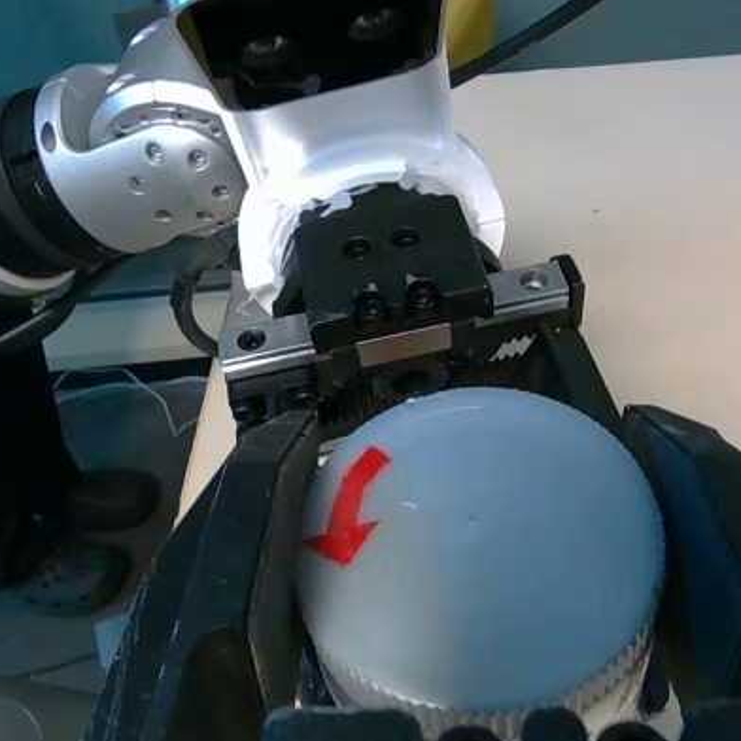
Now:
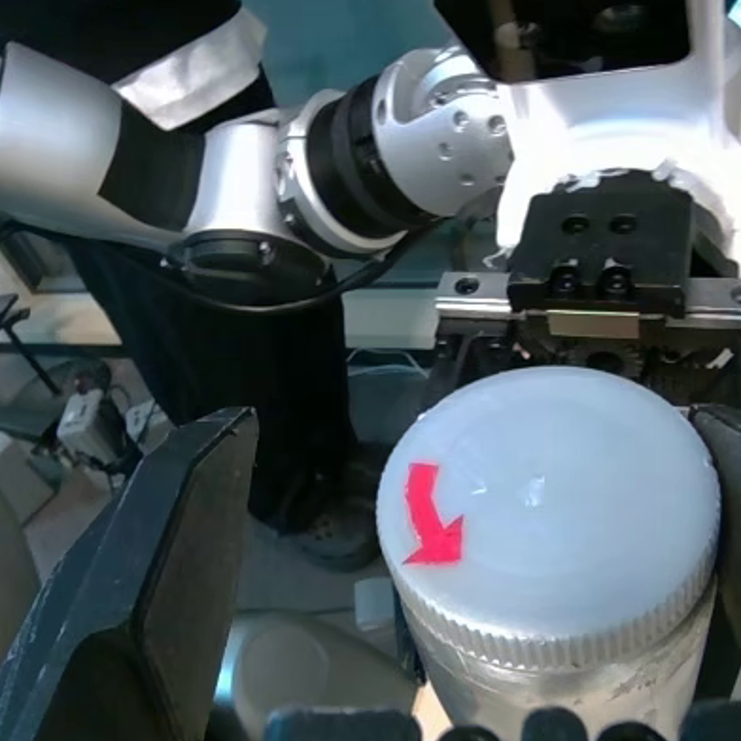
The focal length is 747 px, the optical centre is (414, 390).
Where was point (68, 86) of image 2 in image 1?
out of view
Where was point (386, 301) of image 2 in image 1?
[96, 316]
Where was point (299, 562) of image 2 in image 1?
[27, 616]
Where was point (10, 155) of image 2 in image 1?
out of view
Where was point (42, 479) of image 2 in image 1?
out of view
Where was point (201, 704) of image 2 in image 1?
on the gripper
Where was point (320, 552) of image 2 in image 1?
[50, 601]
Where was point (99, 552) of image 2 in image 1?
on the gripper
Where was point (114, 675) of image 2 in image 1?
on the gripper
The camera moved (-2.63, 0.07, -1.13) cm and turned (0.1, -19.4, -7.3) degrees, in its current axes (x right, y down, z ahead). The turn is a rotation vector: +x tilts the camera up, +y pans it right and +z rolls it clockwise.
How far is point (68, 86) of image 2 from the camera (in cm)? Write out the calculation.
Same point in image 1: out of view, so can't triangulate
Estimated depth: about 31.2 cm
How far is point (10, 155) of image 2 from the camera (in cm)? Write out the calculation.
Same point in image 1: out of view, so can't triangulate
Estimated depth: about 30.0 cm
